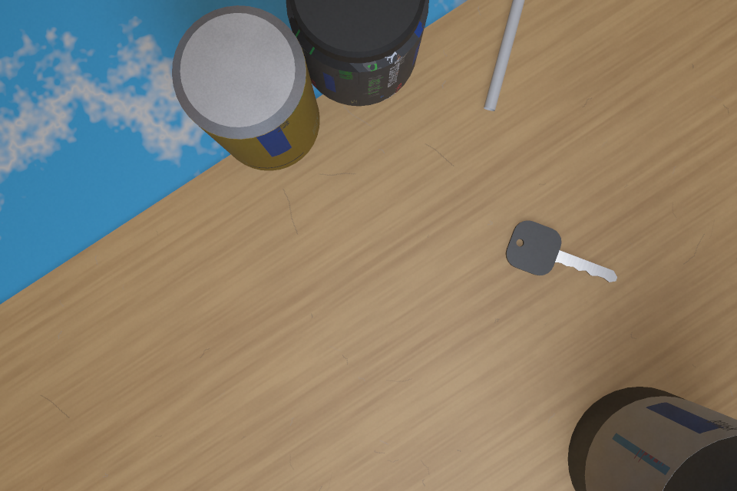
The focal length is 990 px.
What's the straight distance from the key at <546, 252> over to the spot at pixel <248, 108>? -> 19.9 centimeters
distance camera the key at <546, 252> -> 51.5 centimeters
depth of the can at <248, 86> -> 38.5 centimeters
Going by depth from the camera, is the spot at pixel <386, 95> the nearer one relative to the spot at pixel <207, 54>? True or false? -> false
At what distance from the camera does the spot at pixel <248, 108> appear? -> 38.5 centimeters
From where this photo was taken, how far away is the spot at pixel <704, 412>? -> 42.4 centimeters
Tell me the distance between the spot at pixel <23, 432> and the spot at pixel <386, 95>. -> 25.7 centimeters
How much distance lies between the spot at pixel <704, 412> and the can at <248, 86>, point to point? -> 23.7 centimeters
